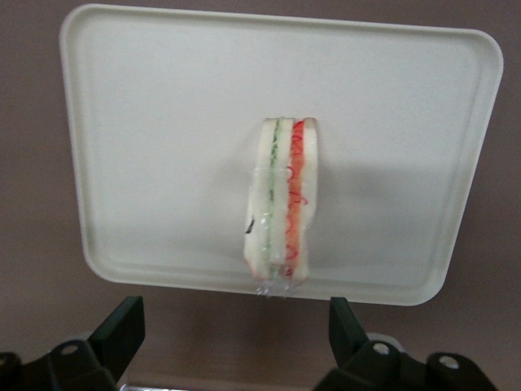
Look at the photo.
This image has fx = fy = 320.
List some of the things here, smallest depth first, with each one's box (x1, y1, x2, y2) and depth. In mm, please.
- wrapped sandwich: [244, 118, 317, 289], 243 mm
- white tray: [60, 5, 502, 305], 292 mm

